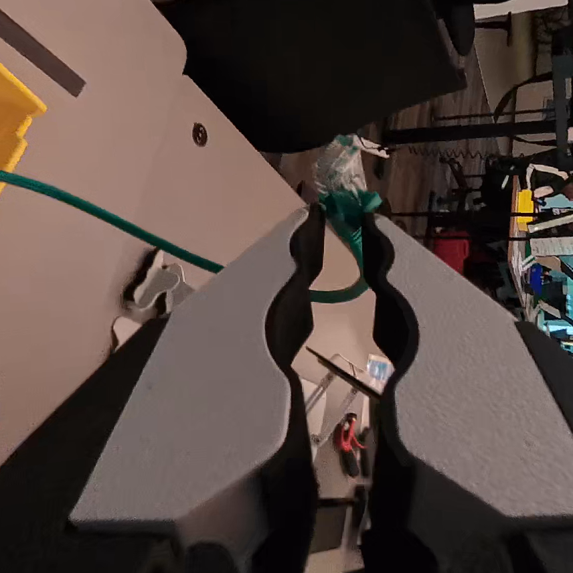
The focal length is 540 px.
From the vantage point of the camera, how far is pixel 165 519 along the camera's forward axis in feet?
0.224

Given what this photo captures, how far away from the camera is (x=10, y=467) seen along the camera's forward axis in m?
0.077

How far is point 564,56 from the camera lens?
1945mm

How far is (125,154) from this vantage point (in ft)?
2.197

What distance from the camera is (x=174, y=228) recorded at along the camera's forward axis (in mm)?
790

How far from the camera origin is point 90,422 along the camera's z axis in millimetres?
82
